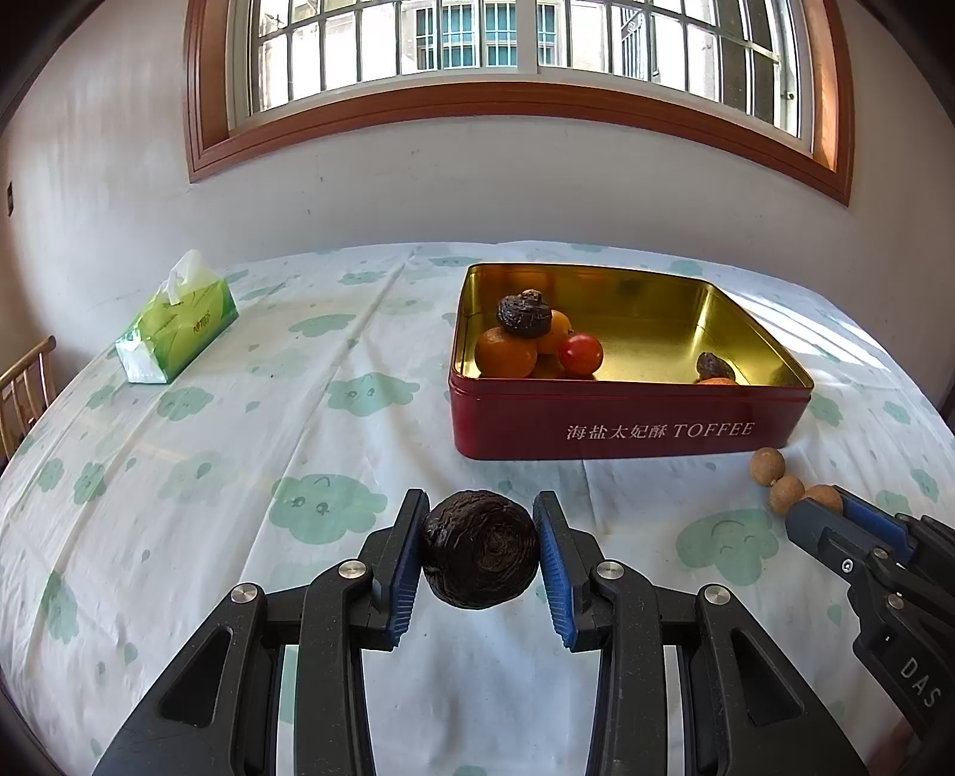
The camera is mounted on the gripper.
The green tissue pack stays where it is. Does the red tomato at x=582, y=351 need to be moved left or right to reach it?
left
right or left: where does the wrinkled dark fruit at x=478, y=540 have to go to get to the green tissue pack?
left
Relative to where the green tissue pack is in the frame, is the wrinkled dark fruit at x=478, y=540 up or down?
down
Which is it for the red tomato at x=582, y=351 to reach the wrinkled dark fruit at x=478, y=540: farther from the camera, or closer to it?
closer
